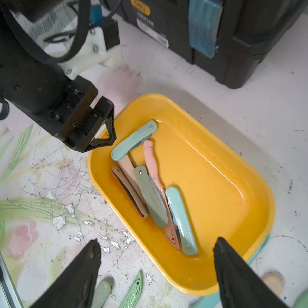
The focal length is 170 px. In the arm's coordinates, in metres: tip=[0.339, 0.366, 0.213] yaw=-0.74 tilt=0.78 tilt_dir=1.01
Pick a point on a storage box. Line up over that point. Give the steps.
Storage box: pixel (216, 171)
Going straight down, the gripper lands at: (175, 225)
Gap right in the image ~ 0.069 m
Gap up in the image ~ 0.078 m
Image right, in the arm's axes = (cos(yaw), sin(yaw)) = (cos(-0.74), sin(-0.74)) = (0.738, -0.674)
Image up, in the arm's axes = (-sin(yaw), cos(yaw)) = (0.674, 0.738)
Move = gap right * image right + gap up * image up = 0.069 * (0.738, -0.674) + 0.078 * (0.674, 0.738) = (0.103, 0.011) m
Target = tip + move = (0.339, 0.366) + (0.103, 0.011) = (0.442, 0.377) m
Length of the move = sqrt(0.103**2 + 0.011**2) = 0.104 m
Lined up to begin with (within 0.02 m)? 0.104 >= 0.02, so no
